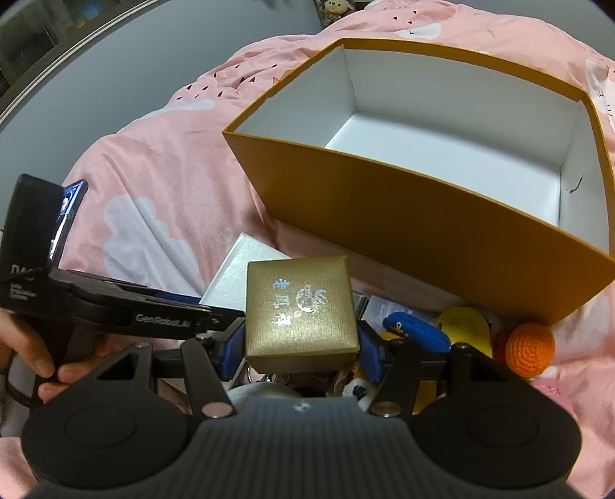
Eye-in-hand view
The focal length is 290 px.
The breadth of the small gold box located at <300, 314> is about 5.0 cm.
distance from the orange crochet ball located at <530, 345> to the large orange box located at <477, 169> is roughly 20.0 cm
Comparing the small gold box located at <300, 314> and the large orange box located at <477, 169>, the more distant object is the large orange box.
